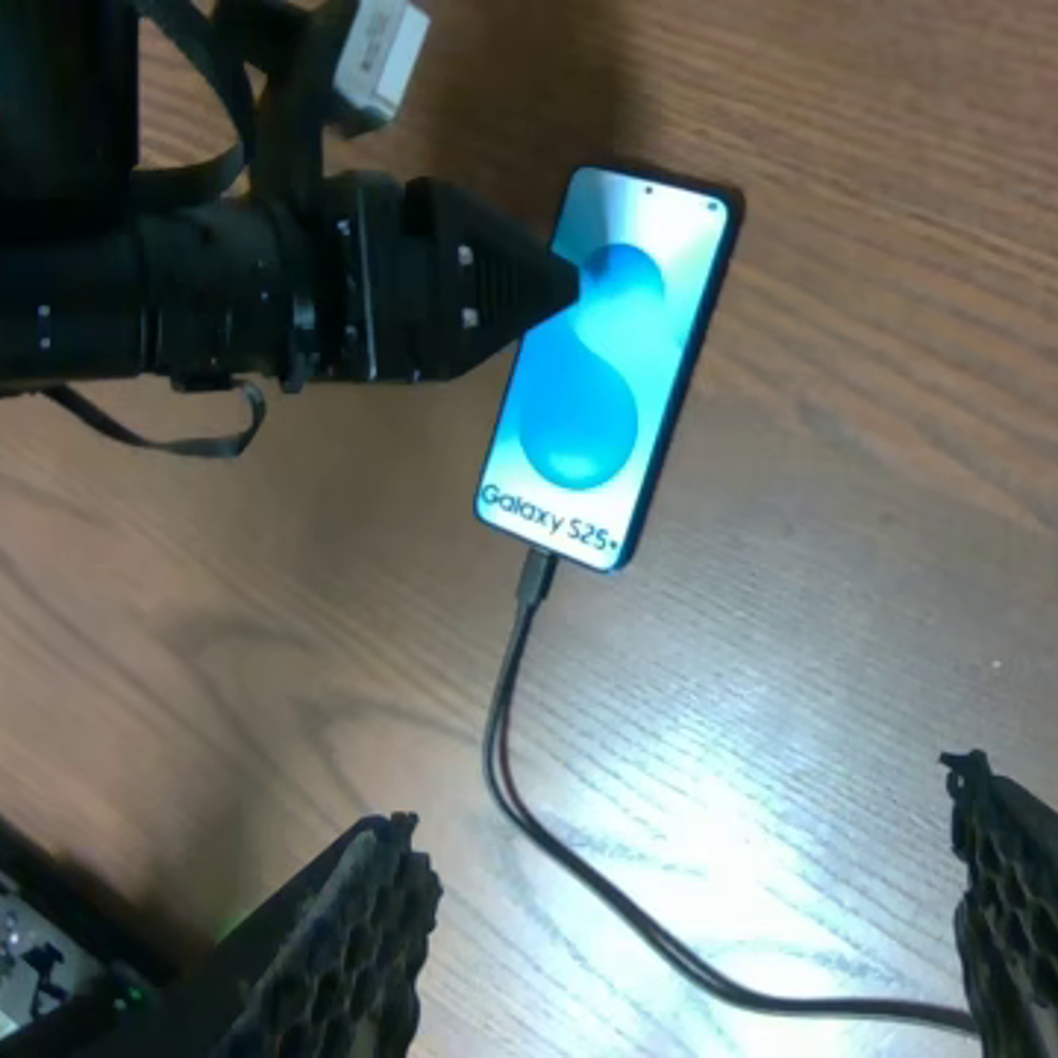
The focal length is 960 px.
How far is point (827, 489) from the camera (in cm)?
36.7
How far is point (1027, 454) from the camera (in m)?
0.340
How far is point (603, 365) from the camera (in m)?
0.386
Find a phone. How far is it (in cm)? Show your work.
Pixel: (645, 221)
Edges: (549, 551), (662, 177)
Size in the image = √((662 - 549)² + (551 - 177)²) = 391 px
Actual size ≈ 15.6 cm
Depth = focal length × actual size / size in the image = 960 × 15.6 / 391 = 38.3 cm
